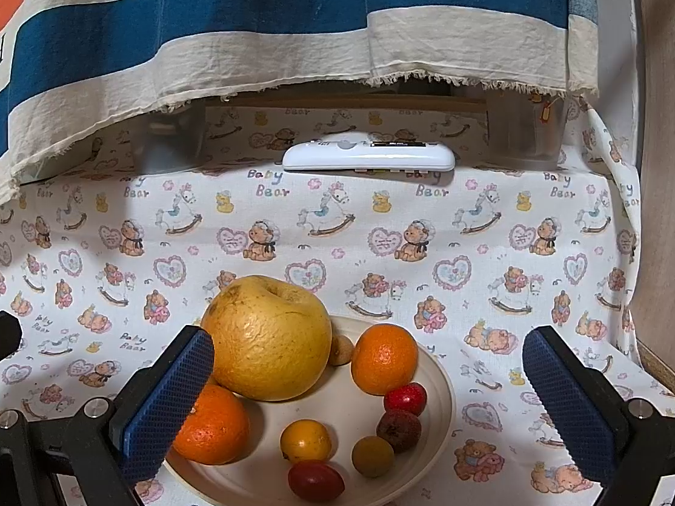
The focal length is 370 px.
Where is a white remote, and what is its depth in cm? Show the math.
Pixel: (320, 154)
Endpoints: (284, 154), (454, 156)
Size in pixels = √((454 - 284)² + (156 - 154)²) = 170 px
Real size ≈ 13.9 cm
Distance from the camera = focal length · real size / size in pixels = 370 · 13.9 / 170 = 30.3 cm
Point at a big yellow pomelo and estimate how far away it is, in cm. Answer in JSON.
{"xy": [270, 329], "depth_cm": 20.4}
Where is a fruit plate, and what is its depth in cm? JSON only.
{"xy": [249, 488], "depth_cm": 15.7}
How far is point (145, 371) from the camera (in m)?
0.075
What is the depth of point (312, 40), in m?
0.307
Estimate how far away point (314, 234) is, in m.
0.312
